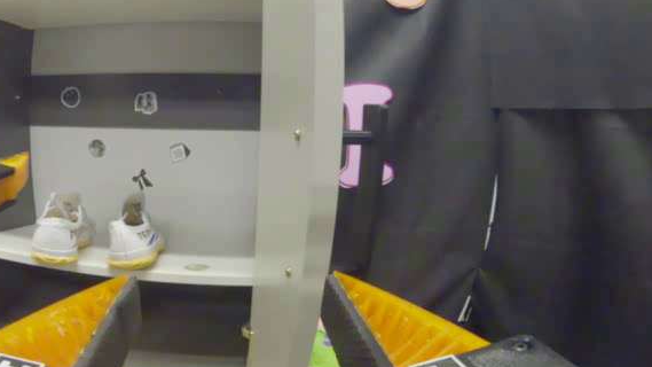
i need the depth for the cabinet shelf at (202, 273)
(in millimetres) Number only.
Answer:
489
If I'm looking through this camera, how far away is the spot at pixel (217, 282) in millimetres? Number only.
Answer:
490
Checking: how far is the spot at pixel (188, 36) from my camera right now in millimetres? Number only.
Answer:
659
Along the viewing direction, how far away is the spot at pixel (425, 150) in millimetres? Number only.
Answer:
1026
